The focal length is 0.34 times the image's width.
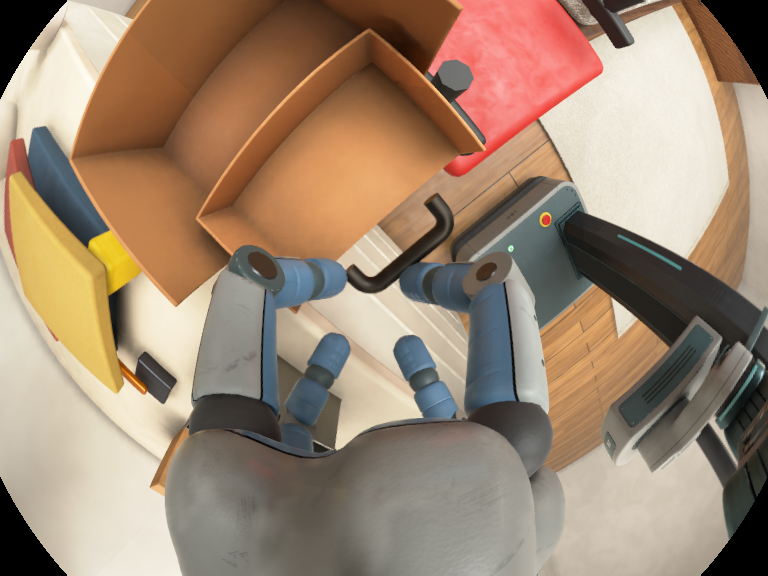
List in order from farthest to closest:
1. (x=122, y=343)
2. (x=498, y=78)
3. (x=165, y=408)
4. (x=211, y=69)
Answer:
(x=498, y=78), (x=165, y=408), (x=122, y=343), (x=211, y=69)

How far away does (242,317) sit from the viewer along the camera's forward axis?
6.0 cm

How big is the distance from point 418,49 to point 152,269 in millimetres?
161

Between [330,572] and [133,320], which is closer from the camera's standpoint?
[330,572]

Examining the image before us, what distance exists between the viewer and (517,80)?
32.9 centimetres

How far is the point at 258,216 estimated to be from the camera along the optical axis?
150mm

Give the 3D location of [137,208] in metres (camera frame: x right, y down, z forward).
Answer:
(-0.132, -0.043, 0.088)

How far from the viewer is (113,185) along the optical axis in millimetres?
76

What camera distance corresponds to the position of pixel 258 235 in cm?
15.1

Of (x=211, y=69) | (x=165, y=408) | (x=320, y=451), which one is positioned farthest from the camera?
(x=165, y=408)

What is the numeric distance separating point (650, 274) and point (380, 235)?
0.735m

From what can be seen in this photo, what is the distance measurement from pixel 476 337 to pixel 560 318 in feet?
4.705

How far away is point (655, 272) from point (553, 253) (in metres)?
0.408

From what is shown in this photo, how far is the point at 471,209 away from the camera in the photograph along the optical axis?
914 millimetres

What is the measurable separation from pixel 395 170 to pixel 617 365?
235.4cm

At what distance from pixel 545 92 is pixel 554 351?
138.5 centimetres

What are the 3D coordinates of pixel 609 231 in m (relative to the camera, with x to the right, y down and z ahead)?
(0.601, -0.151, 0.491)

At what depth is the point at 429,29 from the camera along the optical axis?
0.064 m

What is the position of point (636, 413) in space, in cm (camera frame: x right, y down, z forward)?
(40.8, 20.3, 23.6)

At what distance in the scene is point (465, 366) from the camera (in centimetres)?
57.3

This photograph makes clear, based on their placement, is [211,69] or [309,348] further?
[309,348]

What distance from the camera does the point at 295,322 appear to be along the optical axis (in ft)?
0.655

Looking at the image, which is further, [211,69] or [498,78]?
[498,78]
